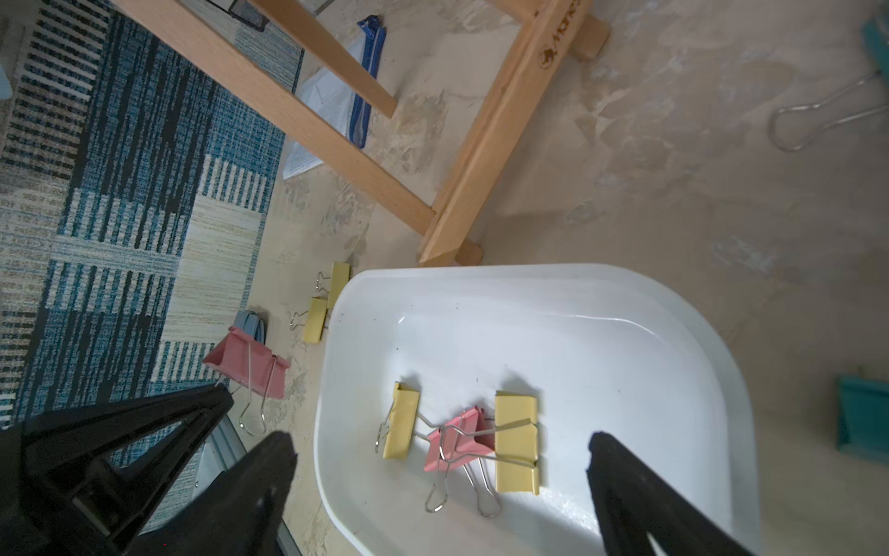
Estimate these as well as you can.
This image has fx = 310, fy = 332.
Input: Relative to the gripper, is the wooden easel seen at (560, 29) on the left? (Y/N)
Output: N
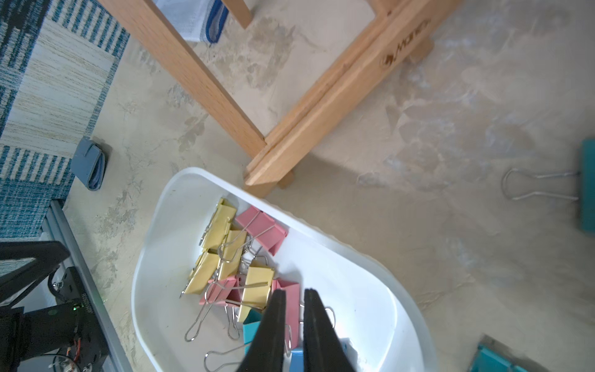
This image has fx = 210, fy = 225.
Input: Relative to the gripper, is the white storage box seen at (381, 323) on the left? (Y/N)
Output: N
